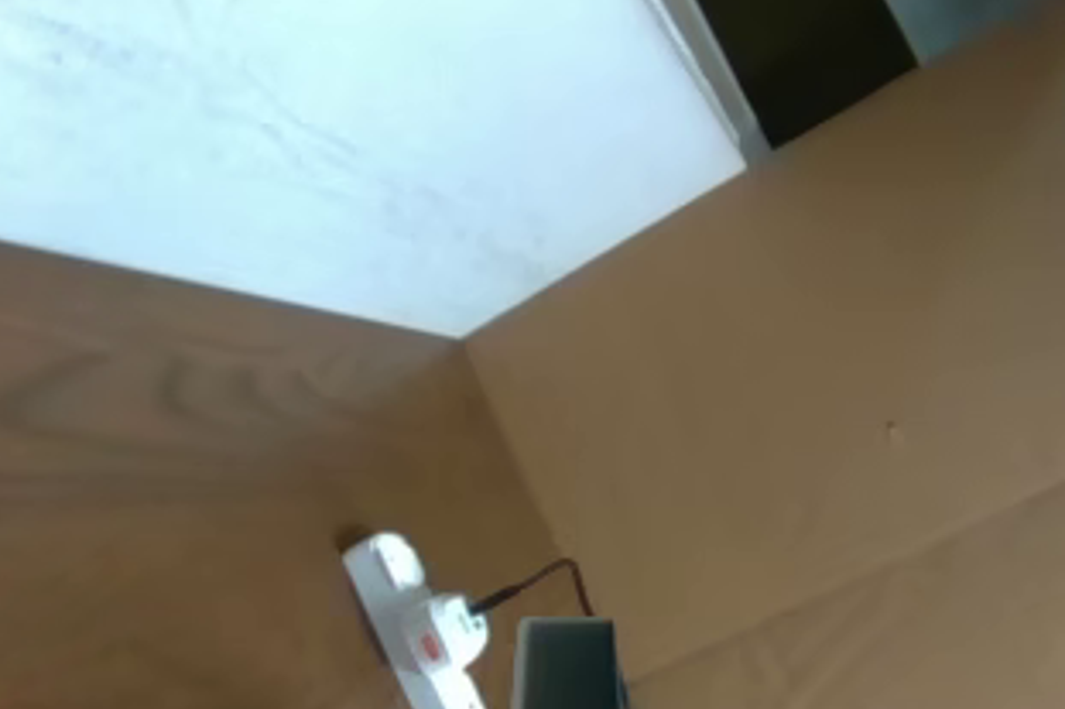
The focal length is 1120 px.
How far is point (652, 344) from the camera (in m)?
1.162
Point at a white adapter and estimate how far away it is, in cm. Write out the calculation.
Position in the image: (433, 635)
Opposite edges: (394, 674), (487, 630)
Apparent size = sqrt((487 - 394)**2 + (674 - 630)**2) = 103 px
Actual size ~ 7.0 cm
Distance from the camera = focal length * actual size / apparent size = 1120 * 7.0 / 103 = 76.1 cm
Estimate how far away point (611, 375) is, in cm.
117.9
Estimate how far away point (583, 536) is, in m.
1.190
